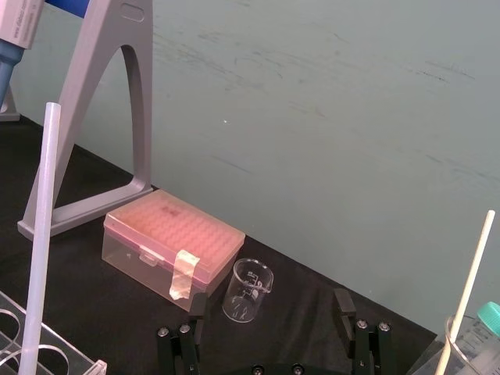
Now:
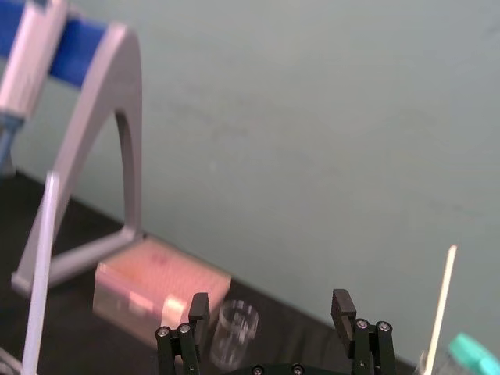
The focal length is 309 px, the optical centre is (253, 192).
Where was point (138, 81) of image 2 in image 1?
[148, 11]
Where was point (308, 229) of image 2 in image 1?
[322, 190]
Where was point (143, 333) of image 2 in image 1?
[154, 284]
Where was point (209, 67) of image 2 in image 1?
[224, 9]
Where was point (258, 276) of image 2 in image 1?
[267, 236]
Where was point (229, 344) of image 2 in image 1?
[241, 302]
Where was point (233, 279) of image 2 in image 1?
[248, 235]
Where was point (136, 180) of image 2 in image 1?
[145, 127]
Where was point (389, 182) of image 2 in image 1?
[412, 144]
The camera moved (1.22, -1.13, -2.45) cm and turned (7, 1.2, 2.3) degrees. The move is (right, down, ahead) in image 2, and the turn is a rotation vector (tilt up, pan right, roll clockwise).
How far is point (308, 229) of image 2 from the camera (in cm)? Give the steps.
Same point in image 1: (322, 190)
Lens distortion: small
Without the rotation = (322, 190) rotated by (-7, -1.2, -2.3) degrees = (316, 225)
Disparity in x = 316 - 308 = 8 px, too small to triangulate
Depth by eye ~ 68.6 cm
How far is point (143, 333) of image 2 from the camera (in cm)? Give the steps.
Same point in image 1: (154, 284)
Lens distortion: small
Without the rotation = (154, 284) rotated by (-7, -1.2, -2.3) degrees = (147, 332)
Disparity in x = 147 - 143 = 4 px, too small to triangulate
Depth by eye ~ 30.0 cm
